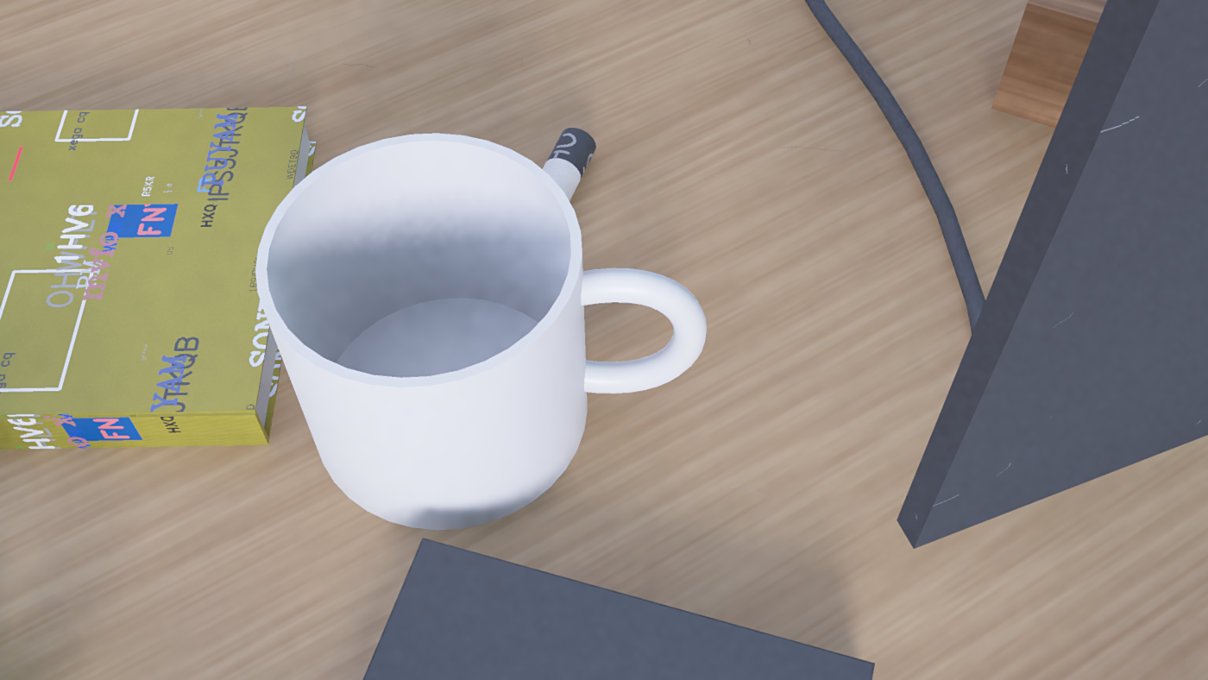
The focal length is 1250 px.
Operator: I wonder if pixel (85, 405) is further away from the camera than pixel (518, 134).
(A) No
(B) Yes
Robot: (A)
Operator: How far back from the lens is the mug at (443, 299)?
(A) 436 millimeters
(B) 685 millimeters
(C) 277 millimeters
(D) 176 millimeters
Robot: (A)
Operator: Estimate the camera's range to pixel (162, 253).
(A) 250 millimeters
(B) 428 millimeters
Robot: (B)
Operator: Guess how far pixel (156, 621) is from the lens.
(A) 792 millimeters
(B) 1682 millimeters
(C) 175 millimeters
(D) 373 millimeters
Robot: (D)
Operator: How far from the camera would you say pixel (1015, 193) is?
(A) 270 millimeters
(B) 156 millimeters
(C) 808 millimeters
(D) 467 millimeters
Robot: (D)
